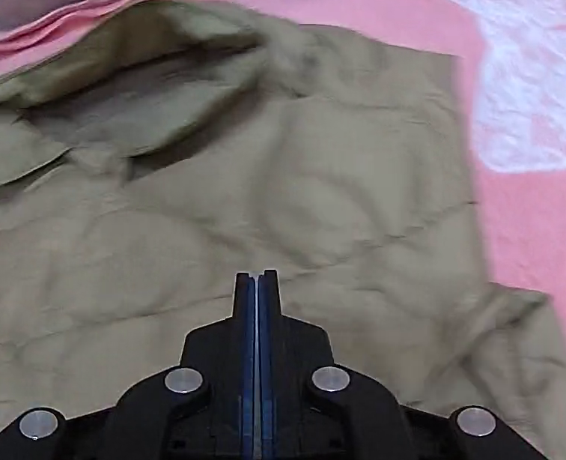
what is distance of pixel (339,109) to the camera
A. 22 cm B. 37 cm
A
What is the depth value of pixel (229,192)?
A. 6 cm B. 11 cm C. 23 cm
C
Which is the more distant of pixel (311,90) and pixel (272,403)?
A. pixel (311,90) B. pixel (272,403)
A
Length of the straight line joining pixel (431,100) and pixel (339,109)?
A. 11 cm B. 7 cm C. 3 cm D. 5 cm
D
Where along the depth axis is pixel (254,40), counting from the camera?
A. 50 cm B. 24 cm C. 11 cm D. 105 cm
B
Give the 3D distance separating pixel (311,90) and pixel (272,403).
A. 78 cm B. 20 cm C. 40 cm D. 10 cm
B
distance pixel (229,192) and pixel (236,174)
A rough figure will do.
1 cm
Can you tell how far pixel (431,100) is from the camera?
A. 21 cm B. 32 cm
A
